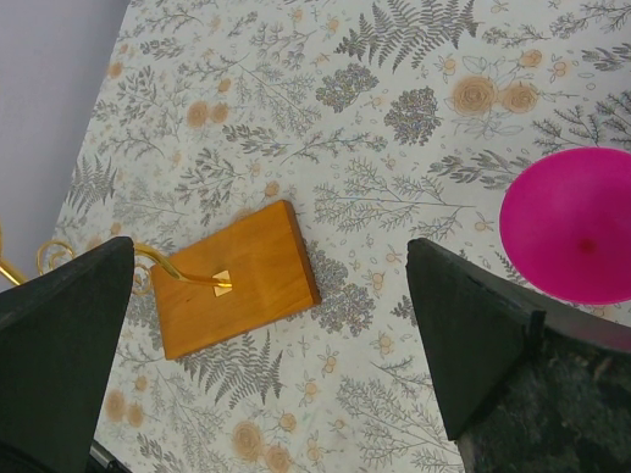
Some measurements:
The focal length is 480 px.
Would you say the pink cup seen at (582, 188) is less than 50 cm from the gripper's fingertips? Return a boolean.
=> True
